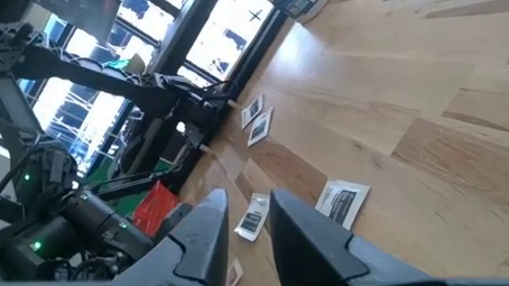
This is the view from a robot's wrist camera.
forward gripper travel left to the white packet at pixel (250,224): 28cm.
